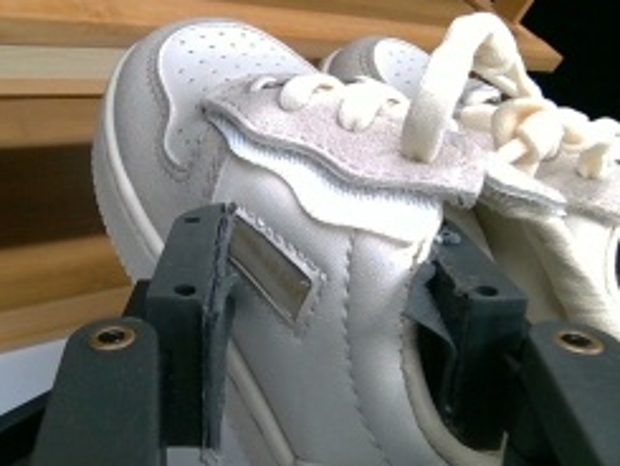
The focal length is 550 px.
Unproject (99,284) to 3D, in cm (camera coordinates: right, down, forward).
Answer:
(-12.6, 3.1, 31.8)

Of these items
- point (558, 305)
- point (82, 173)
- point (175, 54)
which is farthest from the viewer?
point (82, 173)

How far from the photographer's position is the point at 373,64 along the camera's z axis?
0.597 feet

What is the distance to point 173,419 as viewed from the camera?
0.076 meters

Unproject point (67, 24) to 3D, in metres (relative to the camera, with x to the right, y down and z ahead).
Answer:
(-0.074, -0.064, 0.160)

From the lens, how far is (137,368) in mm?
63

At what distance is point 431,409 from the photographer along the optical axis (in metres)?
0.084

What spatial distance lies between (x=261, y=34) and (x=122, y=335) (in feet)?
0.383

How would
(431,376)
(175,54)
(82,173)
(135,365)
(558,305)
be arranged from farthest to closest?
(82,173), (175,54), (558,305), (431,376), (135,365)

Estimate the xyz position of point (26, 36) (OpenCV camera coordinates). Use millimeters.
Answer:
(-84, -58, 155)

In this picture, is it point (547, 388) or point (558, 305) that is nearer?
point (547, 388)

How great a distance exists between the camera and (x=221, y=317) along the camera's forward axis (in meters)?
0.085

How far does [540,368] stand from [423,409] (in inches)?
0.81

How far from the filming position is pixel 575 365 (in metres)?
0.069

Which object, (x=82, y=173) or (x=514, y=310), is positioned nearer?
(x=514, y=310)

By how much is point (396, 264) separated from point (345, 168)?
19 mm

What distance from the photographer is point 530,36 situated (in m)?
0.354

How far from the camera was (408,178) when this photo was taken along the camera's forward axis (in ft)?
0.313

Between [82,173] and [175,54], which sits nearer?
[175,54]

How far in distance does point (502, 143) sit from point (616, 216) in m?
0.027

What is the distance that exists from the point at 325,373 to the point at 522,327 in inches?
1.20

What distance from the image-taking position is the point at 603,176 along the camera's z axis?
128mm

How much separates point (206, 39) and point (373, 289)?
9.6cm
